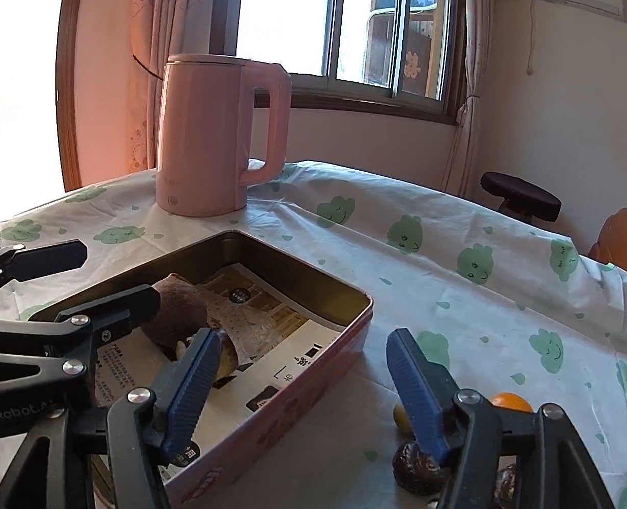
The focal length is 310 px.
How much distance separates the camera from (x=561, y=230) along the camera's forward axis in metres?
1.79

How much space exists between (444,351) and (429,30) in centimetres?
226.4

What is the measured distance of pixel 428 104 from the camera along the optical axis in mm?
1853

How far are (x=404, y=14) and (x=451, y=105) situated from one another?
2.636 ft

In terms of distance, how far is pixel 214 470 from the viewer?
0.351 feet

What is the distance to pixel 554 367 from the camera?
0.685ft

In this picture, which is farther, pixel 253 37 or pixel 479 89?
pixel 479 89

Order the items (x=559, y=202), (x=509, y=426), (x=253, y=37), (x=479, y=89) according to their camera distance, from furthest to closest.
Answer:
(x=479, y=89) > (x=559, y=202) > (x=253, y=37) > (x=509, y=426)

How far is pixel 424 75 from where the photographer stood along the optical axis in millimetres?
1794

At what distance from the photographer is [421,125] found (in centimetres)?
178.5

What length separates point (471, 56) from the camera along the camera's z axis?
164.6cm

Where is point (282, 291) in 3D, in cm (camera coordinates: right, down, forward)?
(-2.6, 3.2, 26.9)

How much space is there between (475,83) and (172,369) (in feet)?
7.85

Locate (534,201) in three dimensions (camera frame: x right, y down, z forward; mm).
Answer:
(1344, -314, 1527)

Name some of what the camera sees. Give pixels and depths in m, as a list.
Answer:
- brown fruit (176, 314): 0.183 m

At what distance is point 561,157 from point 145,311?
253.6 centimetres

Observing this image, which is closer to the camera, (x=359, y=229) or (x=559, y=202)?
(x=359, y=229)

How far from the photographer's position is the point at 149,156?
852mm
